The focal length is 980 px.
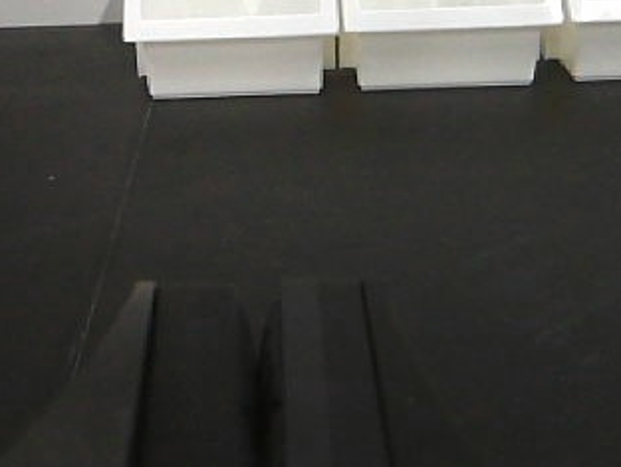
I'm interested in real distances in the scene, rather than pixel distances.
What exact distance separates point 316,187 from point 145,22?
7.60 inches

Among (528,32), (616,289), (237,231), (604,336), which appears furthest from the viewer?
(528,32)

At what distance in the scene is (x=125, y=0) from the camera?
2.237 feet

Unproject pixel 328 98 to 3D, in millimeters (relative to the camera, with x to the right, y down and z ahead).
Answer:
(13, -98, 711)

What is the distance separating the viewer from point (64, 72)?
0.78 meters

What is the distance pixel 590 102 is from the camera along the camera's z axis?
690 mm

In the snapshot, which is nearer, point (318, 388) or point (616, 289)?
point (318, 388)

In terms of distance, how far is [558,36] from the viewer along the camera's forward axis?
73.9 cm

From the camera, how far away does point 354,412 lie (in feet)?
0.30

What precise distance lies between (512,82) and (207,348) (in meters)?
0.65

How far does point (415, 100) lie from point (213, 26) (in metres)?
0.15

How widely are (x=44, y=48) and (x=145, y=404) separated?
0.79m

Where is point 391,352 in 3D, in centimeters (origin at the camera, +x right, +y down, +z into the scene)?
(0.8, 1.2, 10.5)

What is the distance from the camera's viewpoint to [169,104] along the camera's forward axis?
27.85 inches

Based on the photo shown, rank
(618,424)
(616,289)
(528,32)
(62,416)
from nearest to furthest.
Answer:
(62,416)
(618,424)
(616,289)
(528,32)

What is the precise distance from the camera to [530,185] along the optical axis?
1.903 ft

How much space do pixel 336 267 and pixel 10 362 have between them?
0.16 meters

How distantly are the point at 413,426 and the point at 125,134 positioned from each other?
23.21 inches

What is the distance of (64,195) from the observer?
584 millimetres

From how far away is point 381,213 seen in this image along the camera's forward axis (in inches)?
21.84

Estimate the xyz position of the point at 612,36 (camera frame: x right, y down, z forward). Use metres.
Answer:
(0.215, -0.140, 0.702)

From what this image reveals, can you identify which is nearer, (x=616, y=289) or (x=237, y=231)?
(x=616, y=289)
